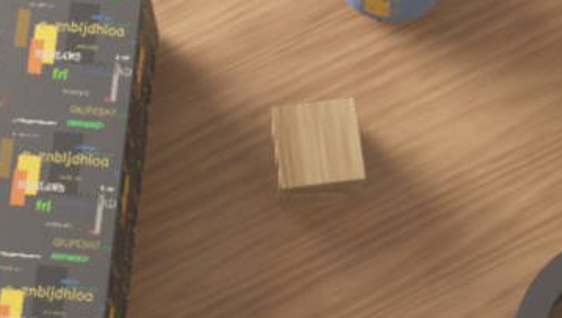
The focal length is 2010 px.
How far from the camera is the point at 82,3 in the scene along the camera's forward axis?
2.850 ft

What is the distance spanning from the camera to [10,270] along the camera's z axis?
838 millimetres

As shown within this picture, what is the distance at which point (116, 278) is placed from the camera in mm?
858

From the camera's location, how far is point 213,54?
94.0 cm

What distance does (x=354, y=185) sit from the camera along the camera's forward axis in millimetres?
892

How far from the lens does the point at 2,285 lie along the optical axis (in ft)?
2.742
